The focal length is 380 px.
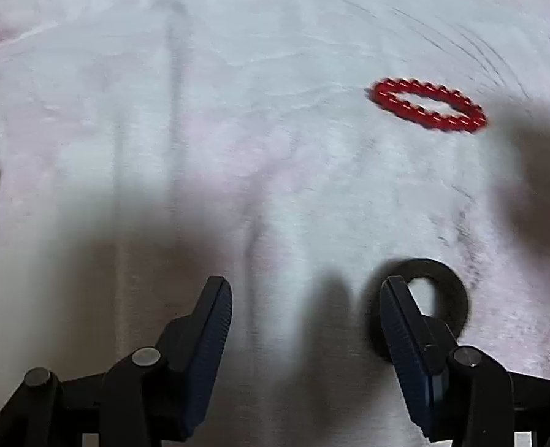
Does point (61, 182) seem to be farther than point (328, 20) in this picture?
No

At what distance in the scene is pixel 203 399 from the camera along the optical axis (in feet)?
0.272

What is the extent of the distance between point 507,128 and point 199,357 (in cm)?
22.0

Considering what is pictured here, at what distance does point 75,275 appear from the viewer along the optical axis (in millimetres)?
169

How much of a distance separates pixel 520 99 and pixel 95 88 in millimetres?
317

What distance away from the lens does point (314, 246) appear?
16.8 centimetres

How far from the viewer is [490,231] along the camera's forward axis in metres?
0.164

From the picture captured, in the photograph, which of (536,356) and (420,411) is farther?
(536,356)

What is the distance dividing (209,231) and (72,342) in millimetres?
86

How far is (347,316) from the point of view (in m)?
0.150

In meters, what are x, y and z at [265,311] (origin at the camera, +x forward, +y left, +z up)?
(0.154, 0.004, -0.037)

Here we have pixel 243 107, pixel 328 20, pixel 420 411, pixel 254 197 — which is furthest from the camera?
pixel 328 20

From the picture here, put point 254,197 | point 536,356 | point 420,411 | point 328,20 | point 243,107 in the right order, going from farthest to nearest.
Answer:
point 328,20, point 243,107, point 254,197, point 536,356, point 420,411

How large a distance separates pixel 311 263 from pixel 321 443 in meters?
0.077

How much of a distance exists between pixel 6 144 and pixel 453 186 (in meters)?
0.303

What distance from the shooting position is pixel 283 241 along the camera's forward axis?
0.171 meters

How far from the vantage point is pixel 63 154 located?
0.215 metres

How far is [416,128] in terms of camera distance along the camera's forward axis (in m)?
0.201

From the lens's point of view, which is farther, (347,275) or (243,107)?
(243,107)

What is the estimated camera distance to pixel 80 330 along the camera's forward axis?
154 millimetres

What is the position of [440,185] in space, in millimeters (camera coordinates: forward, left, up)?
(180, -85, 19)

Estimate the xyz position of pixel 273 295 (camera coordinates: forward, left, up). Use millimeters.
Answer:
(158, 1, -31)

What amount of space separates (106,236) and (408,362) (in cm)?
15.4
